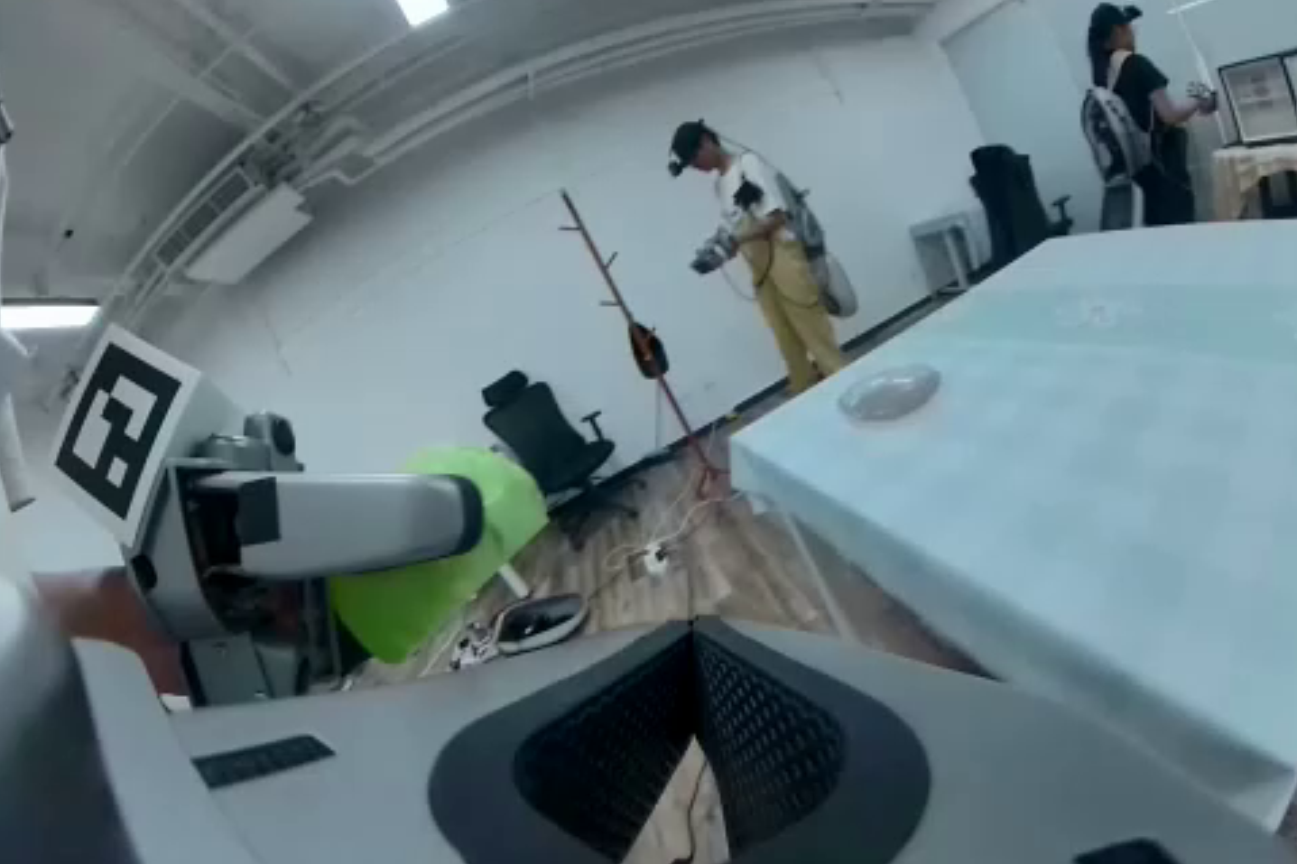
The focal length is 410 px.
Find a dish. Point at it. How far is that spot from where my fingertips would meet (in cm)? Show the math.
Where the fingertips would meet: pixel (681, 601), depth ≈ 10.7 cm
Dish: pixel (892, 394), depth ≈ 64.5 cm
Ahead = object depth - fingertip depth = 64.5 - 10.7 = 53.8 cm
Right of the fingertips ≈ 31.6 cm
Down from the fingertips ≈ -7.9 cm
Total distance = √(ahead² + right² + down²) = √(53.8² + 31.6² + (-7.9)²) = 62.9 cm
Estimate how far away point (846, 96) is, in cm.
322.0
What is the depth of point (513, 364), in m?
2.97
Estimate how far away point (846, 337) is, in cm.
357.5
